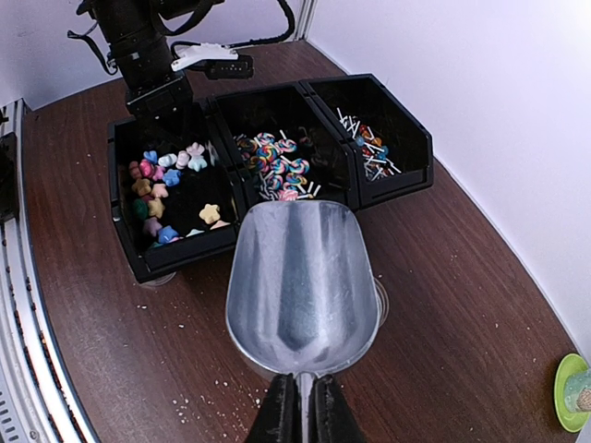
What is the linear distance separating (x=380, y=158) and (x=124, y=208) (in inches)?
12.95

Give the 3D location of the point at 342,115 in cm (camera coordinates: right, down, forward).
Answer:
(6.3, -15.5, 45.0)

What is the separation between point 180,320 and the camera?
331 millimetres

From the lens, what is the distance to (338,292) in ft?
0.399

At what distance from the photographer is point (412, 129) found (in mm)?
385

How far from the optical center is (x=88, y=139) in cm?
43.1

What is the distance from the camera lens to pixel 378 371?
0.348 meters

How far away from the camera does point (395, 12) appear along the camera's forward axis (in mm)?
530

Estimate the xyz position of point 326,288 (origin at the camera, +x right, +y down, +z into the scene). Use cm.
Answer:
(1.1, 2.8, 12.4)

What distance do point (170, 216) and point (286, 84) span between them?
8.56 inches

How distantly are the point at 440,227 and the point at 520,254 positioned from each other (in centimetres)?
20.3

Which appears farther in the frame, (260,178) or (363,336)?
(260,178)

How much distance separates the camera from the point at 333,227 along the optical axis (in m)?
0.143

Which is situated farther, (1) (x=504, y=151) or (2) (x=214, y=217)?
(1) (x=504, y=151)

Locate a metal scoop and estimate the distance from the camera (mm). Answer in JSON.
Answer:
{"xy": [300, 277], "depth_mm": 129}

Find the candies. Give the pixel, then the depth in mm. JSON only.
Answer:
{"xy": [157, 185], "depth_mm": 338}

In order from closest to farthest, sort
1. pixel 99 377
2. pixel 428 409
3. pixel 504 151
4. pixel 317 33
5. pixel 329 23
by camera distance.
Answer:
pixel 99 377 < pixel 428 409 < pixel 504 151 < pixel 329 23 < pixel 317 33

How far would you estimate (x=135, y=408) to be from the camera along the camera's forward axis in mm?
264

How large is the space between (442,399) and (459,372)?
48mm
